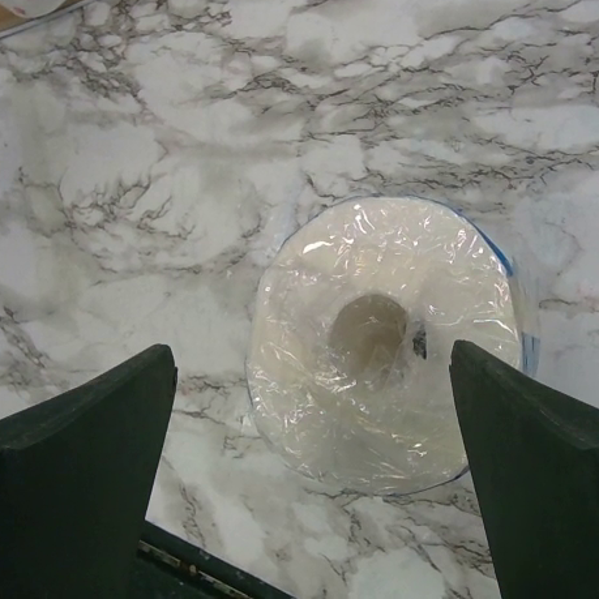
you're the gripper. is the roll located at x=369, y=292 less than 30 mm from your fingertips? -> no
